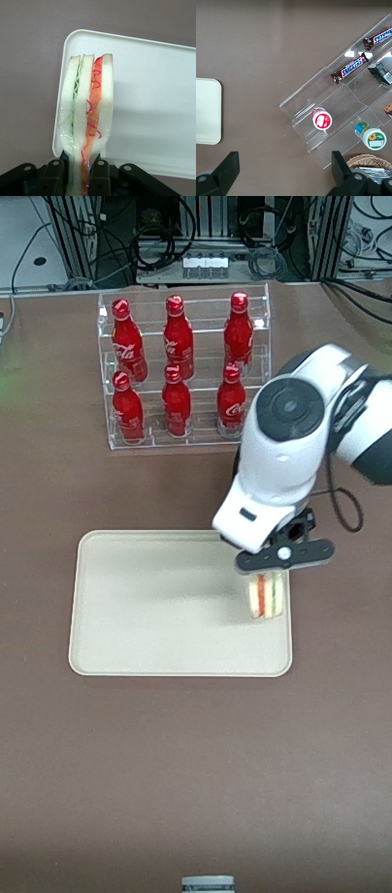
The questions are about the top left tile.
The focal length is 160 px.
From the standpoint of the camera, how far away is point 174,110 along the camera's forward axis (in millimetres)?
328

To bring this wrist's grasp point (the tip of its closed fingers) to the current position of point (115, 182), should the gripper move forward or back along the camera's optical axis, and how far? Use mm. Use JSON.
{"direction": "back", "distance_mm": 57}

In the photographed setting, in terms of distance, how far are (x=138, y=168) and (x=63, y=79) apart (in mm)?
245

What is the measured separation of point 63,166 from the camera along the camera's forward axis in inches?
4.47

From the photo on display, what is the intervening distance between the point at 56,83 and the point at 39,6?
14.8 cm

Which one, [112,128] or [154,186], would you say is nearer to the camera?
[154,186]

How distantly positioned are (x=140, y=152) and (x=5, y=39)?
1.169 feet

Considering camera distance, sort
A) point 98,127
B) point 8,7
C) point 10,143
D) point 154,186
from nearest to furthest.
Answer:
point 154,186, point 98,127, point 8,7, point 10,143

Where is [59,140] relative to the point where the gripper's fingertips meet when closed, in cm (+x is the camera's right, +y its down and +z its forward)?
(-6.6, 3.4, 16.6)

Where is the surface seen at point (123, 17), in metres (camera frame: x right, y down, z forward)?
(0.048, -0.156, 0.308)

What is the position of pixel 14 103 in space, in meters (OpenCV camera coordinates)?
(-0.172, 0.012, 0.322)

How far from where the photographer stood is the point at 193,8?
1.016ft

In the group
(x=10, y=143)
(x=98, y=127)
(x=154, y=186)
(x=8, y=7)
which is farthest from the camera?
(x=10, y=143)

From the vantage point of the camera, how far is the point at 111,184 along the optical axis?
10.6 centimetres

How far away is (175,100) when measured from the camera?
326 millimetres

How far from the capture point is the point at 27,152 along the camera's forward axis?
0.335 metres

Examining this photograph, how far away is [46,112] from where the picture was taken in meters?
0.326

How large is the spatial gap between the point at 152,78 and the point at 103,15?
0.157 m

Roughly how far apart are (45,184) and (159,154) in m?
0.308

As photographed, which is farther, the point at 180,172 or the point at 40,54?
the point at 180,172

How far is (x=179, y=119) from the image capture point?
33.1cm

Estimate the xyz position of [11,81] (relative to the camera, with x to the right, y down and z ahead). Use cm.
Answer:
(-17.6, -3.3, 31.6)

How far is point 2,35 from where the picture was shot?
0.305 metres

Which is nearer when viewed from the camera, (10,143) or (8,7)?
(8,7)

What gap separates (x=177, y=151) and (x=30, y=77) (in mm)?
346

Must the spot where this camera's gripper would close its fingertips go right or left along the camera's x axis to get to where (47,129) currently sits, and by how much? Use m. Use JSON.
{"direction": "left", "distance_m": 0.091}

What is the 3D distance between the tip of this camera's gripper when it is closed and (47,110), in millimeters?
188
